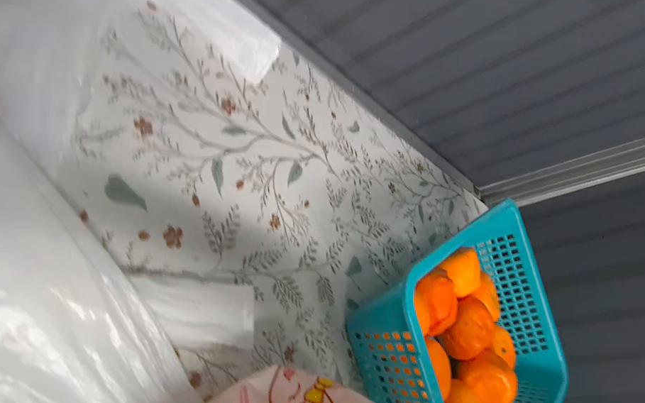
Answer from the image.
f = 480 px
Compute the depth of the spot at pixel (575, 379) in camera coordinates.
Roughly 69.9 centimetres from the viewpoint.
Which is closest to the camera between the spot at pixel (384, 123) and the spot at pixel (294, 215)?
Closer: the spot at pixel (294, 215)
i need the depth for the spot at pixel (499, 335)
Approximately 62.9 centimetres.
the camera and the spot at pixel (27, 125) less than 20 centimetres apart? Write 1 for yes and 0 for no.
0
